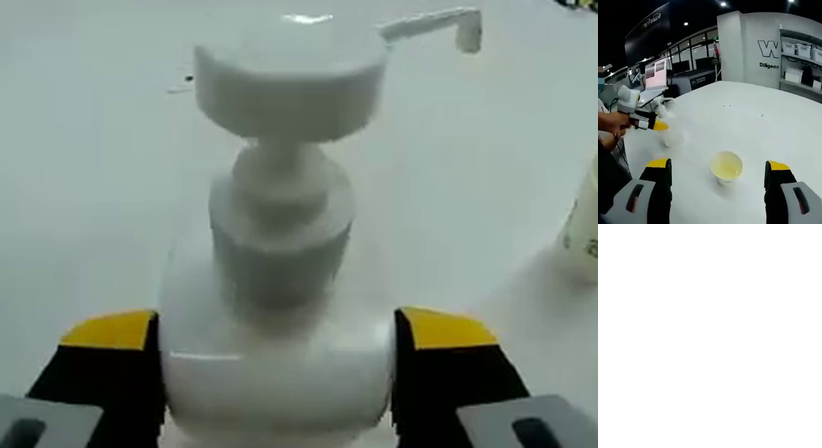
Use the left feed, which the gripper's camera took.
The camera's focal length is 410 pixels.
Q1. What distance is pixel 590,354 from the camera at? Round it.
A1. 22 centimeters

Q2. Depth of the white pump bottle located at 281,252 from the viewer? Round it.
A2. 8 centimeters

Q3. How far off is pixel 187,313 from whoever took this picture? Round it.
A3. 9 centimeters

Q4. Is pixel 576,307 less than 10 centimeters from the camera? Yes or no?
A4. no

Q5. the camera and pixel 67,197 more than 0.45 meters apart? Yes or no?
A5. no

